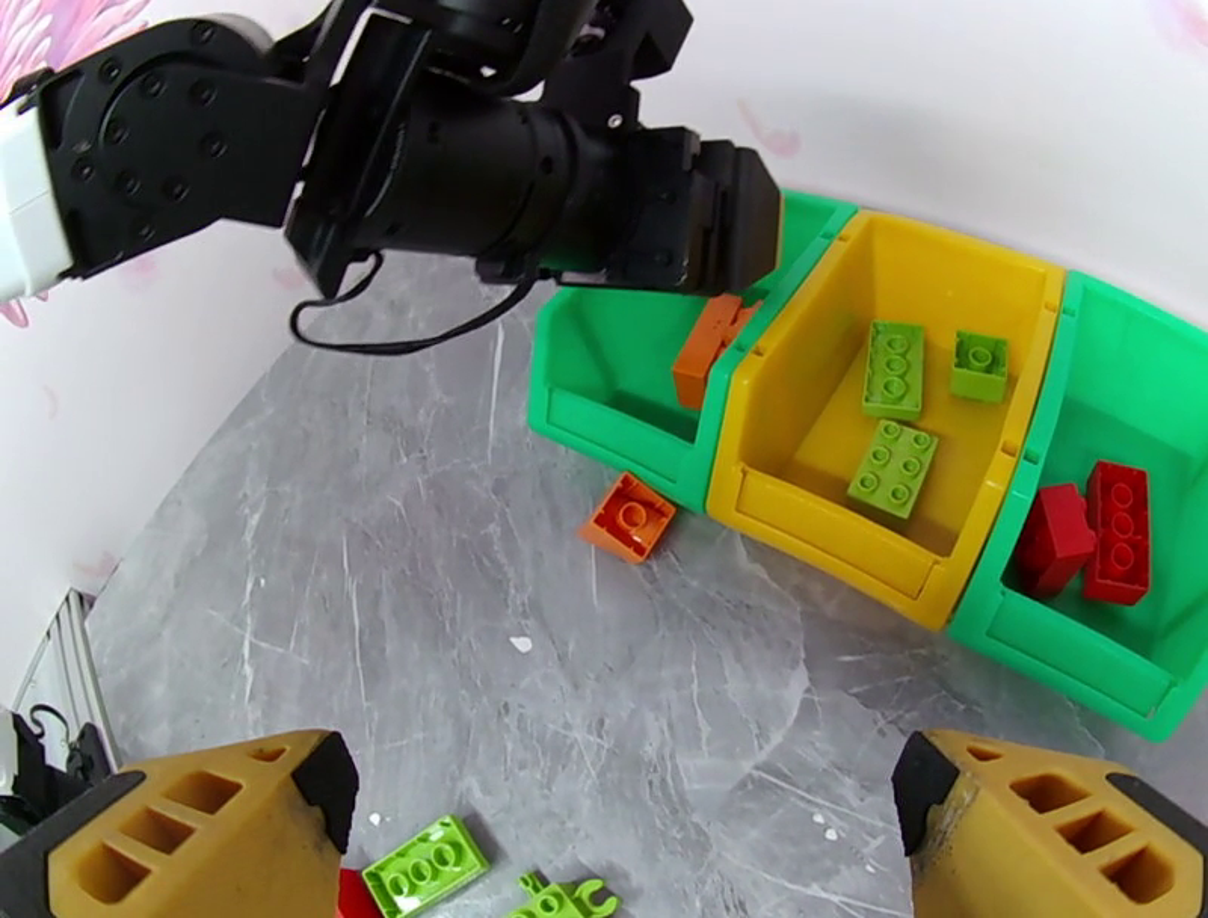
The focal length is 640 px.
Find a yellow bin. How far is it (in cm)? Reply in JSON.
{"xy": [795, 432], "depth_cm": 30.8}
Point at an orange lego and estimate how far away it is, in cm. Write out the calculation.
Location: (631, 521)
Edge pixels: (609, 550), (652, 489)
Apparent size = sqrt((652 - 609)^2 + (550 - 489)^2) = 75 px
Physical size ≈ 3.7 cm
Depth = focal length * physical size / apparent size = 640 * 3.7 / 75 = 31.6 cm
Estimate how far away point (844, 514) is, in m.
0.245
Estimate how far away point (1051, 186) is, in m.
0.322
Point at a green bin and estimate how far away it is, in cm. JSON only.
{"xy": [1125, 384], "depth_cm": 24.4}
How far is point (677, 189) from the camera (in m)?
0.207
